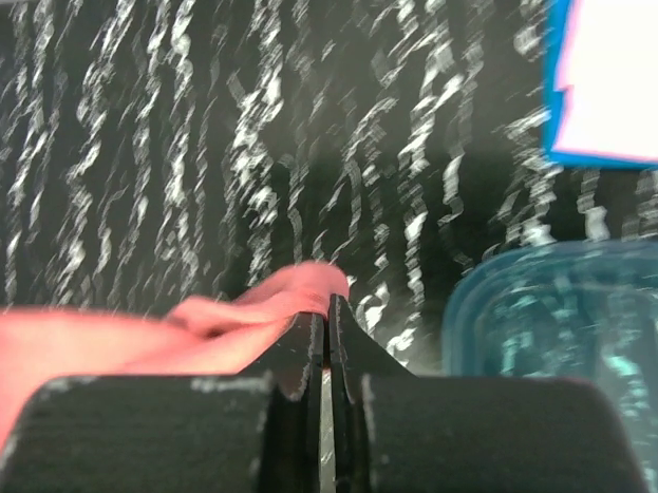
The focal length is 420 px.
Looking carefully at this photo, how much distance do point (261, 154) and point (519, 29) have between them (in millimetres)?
324

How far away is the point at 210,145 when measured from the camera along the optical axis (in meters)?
0.55

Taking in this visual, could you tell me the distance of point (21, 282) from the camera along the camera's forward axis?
2.039ft

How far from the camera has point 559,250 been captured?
0.41 metres

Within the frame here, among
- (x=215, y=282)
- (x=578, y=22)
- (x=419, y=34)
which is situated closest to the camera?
(x=578, y=22)

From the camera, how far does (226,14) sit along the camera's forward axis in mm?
555

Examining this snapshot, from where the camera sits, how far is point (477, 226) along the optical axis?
0.44 metres

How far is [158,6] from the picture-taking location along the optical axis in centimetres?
59.0

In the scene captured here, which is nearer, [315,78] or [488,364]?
[488,364]

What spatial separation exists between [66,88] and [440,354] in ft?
2.17

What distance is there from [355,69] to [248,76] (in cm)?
14.2

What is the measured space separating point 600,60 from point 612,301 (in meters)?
0.23

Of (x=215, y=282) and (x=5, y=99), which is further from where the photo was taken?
(x=5, y=99)

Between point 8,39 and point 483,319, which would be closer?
point 483,319

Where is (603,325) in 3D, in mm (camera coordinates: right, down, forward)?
(268, 77, 397)

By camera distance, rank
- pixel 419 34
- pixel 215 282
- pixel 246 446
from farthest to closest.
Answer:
pixel 215 282
pixel 419 34
pixel 246 446

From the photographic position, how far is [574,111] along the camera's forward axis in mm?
398

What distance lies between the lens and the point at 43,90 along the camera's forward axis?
2.106 ft

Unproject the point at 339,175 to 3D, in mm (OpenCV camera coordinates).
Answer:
(12, -83, 489)

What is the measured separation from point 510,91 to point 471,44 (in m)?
0.07

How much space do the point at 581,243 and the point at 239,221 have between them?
384 mm

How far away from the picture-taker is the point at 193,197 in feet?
1.79

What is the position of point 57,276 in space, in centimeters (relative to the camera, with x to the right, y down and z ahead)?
(-39.8, 4.3, 60.3)
